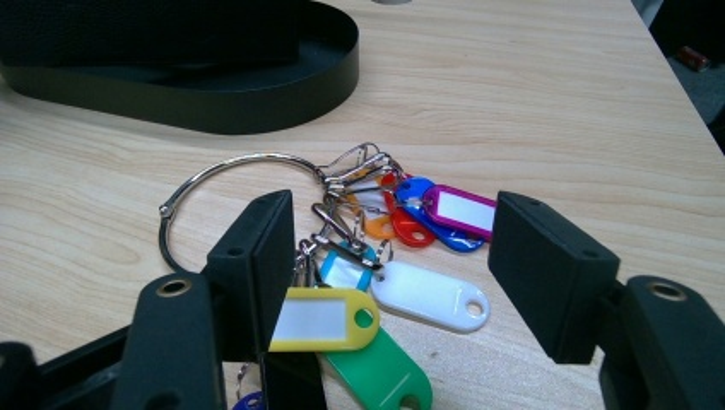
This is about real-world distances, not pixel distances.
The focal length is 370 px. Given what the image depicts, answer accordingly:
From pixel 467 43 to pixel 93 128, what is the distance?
29.5 cm

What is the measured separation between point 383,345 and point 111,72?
30.7cm

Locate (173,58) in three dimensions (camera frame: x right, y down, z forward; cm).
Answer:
(-13.4, -10.4, 26.4)

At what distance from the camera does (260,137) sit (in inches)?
9.09

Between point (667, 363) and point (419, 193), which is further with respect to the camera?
point (419, 193)

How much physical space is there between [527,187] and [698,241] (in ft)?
0.253

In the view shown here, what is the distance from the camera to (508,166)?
20.9 centimetres

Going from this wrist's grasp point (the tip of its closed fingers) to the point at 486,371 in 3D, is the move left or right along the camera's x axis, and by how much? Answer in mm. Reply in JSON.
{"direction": "right", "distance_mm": 35}

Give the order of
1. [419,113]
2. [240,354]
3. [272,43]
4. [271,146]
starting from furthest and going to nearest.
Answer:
1. [272,43]
2. [419,113]
3. [271,146]
4. [240,354]

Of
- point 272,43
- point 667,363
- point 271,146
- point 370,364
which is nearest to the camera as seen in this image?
point 667,363

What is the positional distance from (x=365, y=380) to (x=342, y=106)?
182 mm

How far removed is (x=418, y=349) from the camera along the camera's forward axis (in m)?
0.138

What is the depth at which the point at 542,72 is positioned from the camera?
28.6 cm

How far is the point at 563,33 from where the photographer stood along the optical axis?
0.337m

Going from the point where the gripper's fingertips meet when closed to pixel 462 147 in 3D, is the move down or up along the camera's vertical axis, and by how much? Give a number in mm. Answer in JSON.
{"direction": "up", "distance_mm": 41}

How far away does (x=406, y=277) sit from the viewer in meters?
0.154

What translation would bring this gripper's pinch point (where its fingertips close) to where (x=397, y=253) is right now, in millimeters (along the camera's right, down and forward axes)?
(7, 15, 54)

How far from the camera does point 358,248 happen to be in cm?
15.9

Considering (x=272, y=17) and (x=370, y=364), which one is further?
(x=272, y=17)

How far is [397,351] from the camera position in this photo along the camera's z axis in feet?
0.422

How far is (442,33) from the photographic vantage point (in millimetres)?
340

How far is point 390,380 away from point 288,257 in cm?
6.0

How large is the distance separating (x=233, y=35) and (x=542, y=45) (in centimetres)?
25.5

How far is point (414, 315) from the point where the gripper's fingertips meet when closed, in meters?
0.050

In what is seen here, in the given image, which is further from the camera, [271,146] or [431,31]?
[431,31]

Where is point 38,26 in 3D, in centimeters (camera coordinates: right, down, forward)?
(-20.6, -11.4, 23.5)

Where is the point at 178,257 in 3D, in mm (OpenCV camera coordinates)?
(-83, 24, 168)
